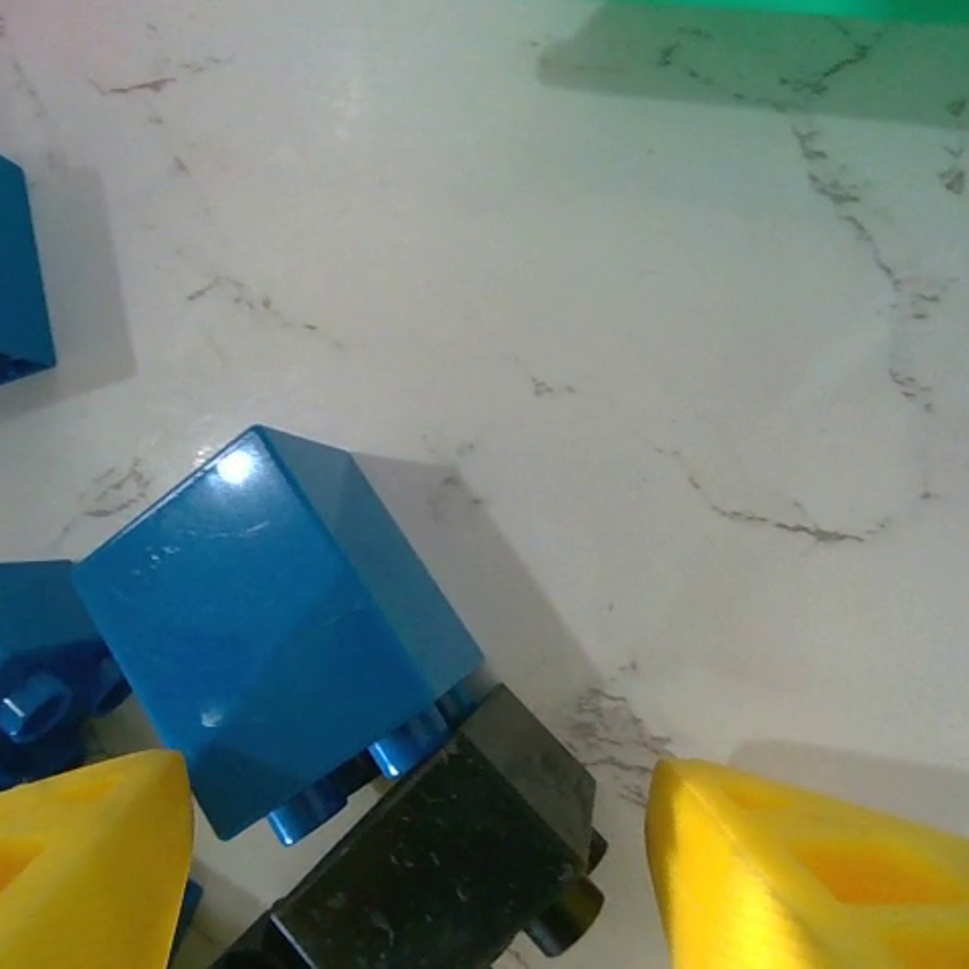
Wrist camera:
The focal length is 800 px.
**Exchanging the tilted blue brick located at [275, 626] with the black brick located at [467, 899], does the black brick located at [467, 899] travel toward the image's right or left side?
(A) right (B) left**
B

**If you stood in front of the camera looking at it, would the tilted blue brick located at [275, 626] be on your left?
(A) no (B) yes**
A

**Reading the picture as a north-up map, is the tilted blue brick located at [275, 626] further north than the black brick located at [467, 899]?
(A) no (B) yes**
B

